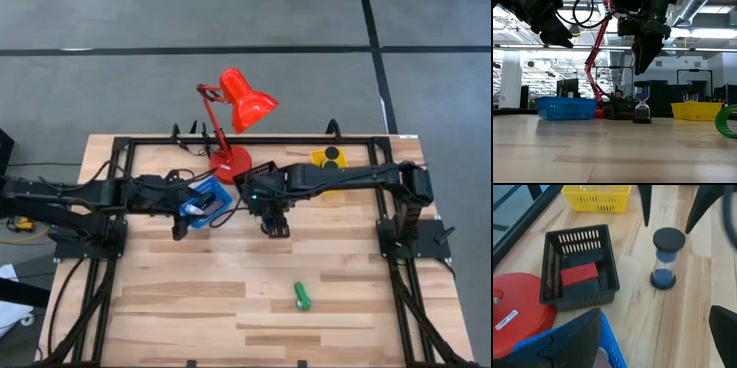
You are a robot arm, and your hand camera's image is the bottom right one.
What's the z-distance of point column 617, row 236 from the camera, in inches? 17.6 in
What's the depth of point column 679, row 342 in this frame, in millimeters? 290 mm
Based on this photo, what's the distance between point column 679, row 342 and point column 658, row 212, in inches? 12.6 in
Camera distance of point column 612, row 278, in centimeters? 32.6 cm
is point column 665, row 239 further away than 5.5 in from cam yes
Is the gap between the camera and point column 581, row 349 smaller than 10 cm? yes
